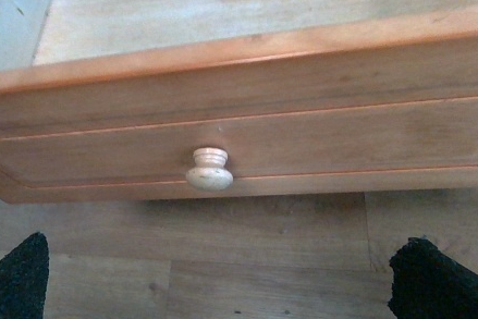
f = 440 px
which way to slide the drawer at (328, 34) so it lines up with the gripper, left or right in the photo?
1. right
2. left
2
in the image, relative to the drawer at (328, 34), is the round knob left or right?
1. left
2. right
1
Up or down in the image: which way must the round knob move to reach the drawer at (328, 34)?
1. down
2. up
2
